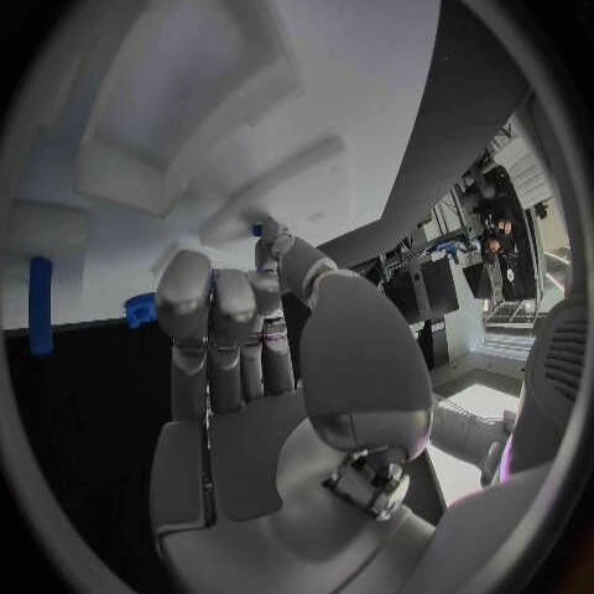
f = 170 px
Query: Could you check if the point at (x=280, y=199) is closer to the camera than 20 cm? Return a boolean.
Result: True
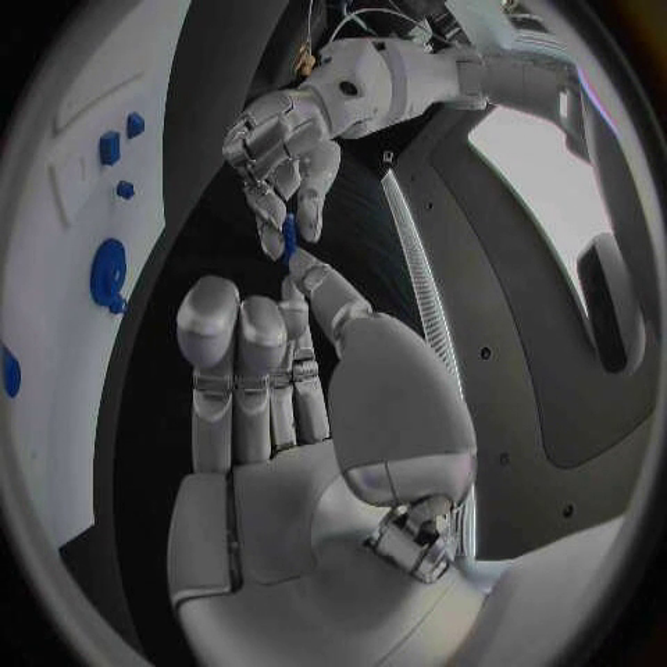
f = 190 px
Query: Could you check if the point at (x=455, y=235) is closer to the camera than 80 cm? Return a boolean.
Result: False
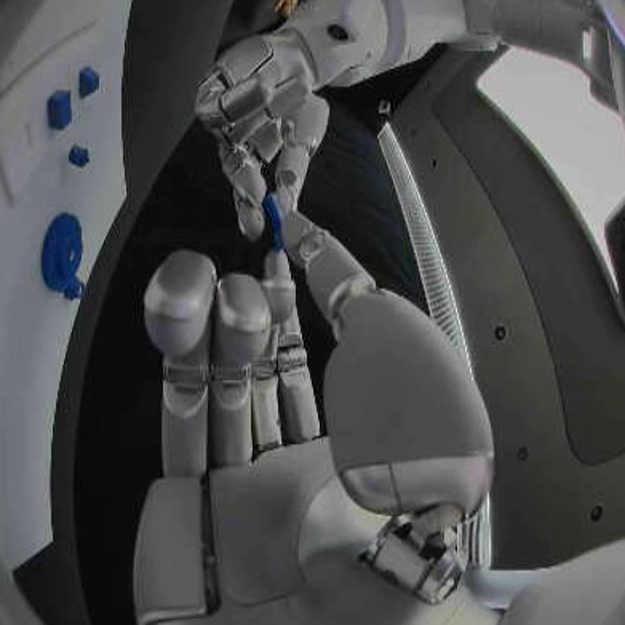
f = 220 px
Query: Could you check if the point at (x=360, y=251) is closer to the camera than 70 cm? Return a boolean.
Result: False
